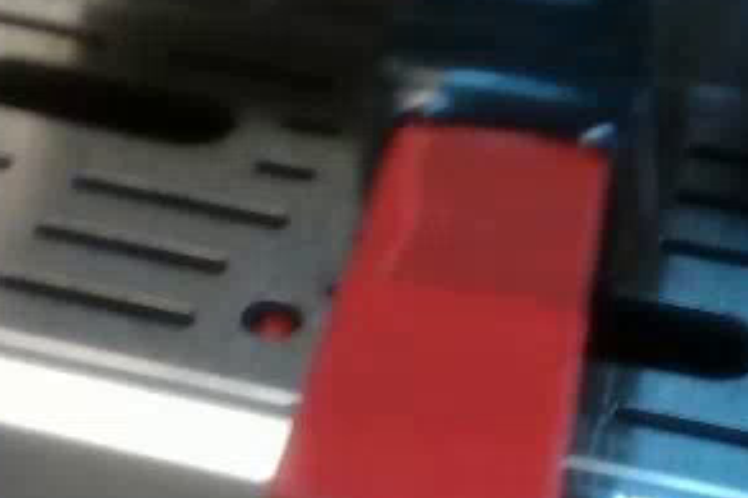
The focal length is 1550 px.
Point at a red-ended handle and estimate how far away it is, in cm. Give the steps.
Position in the image: (417, 496)
Opposite edges: (315, 368), (574, 409)
Size in the image = √((574 - 315)² + (409 - 368)²) = 262 px
Actual size ≈ 2.1 cm
Depth = focal length × actual size / size in the image = 1550 × 2.1 / 262 = 12.4 cm
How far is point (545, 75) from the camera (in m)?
0.14
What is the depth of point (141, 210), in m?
0.29
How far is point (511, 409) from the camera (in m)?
0.12
